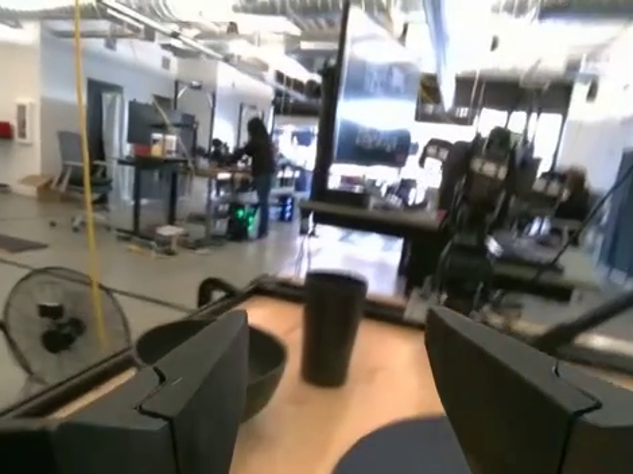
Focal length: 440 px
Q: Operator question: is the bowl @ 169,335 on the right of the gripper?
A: nope
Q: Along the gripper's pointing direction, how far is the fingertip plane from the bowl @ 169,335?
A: 31.6cm
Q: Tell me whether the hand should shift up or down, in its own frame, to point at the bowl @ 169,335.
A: down
